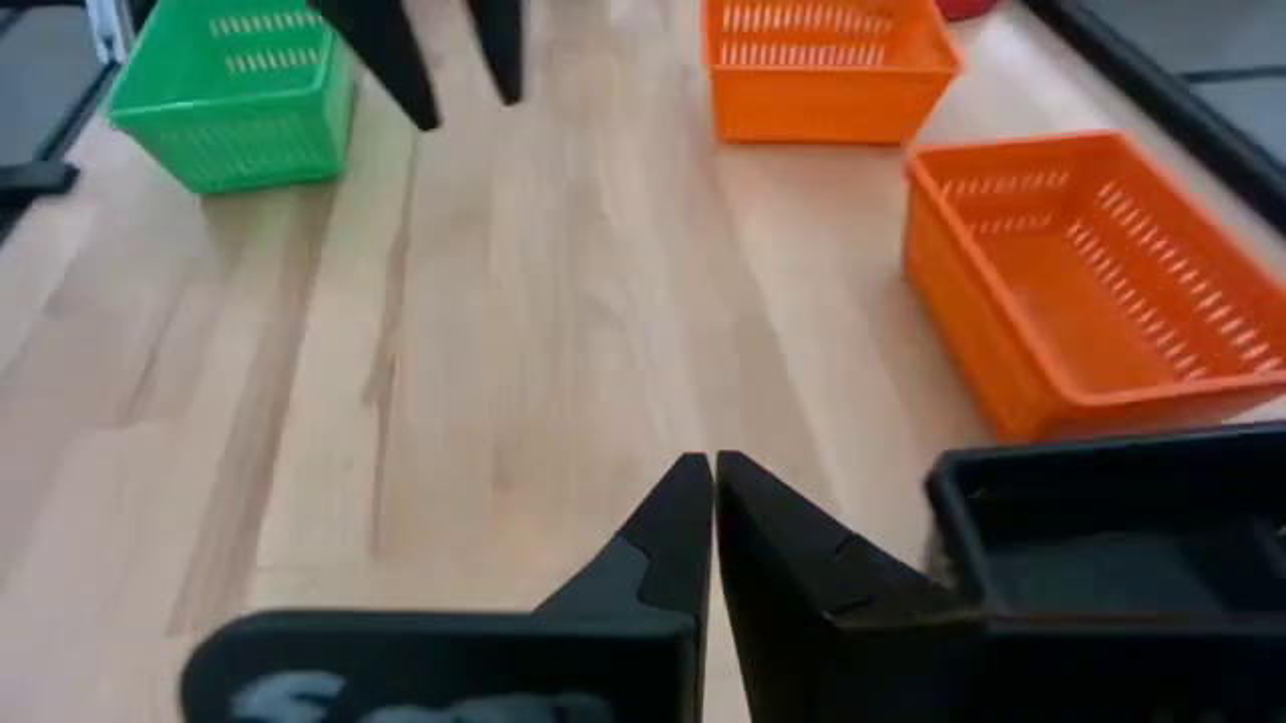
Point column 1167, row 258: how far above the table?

0.043 metres

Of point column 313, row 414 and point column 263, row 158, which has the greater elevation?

point column 263, row 158

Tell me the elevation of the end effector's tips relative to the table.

0.146 metres

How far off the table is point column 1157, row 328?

0.020 metres

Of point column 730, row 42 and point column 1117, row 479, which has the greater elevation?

point column 1117, row 479

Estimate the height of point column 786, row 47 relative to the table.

0.021 metres

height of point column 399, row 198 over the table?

0.000 metres

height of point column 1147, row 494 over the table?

0.034 metres

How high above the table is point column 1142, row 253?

0.036 metres

